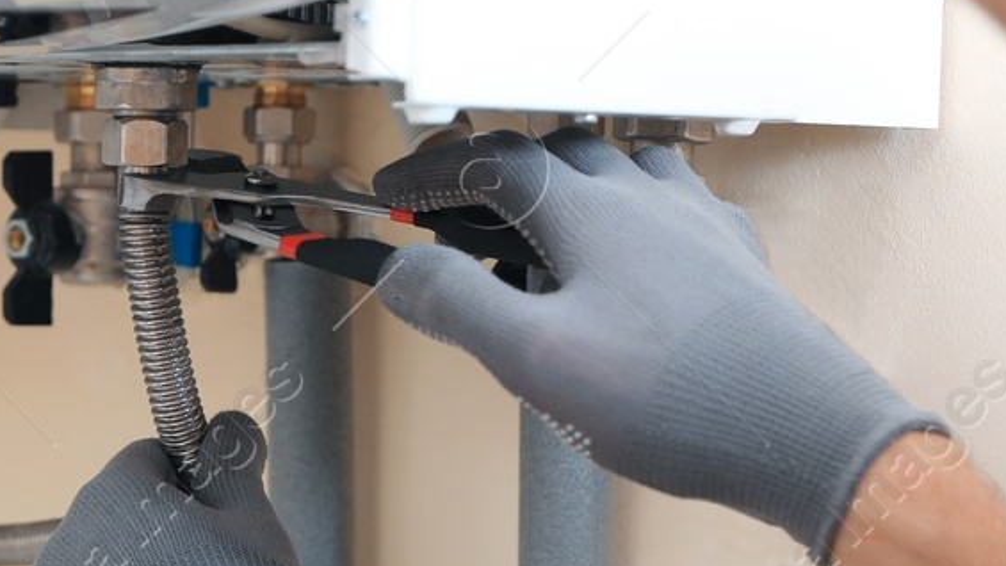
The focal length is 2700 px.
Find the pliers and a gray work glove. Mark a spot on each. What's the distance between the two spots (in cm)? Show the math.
Pliers: at (340, 255), depth ≈ 89.8 cm
Gray work glove: at (647, 326), depth ≈ 84.6 cm
Offset across the image ≈ 9.6 cm
Depth offset = 89.8 - 84.6 = 5.2 cm
Total distance = √(offset across the image² + depth offset²) = √(9.6² + 5.2²) = 10.9 cm
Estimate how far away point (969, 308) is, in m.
0.93
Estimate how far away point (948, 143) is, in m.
0.94
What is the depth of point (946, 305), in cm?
93.8
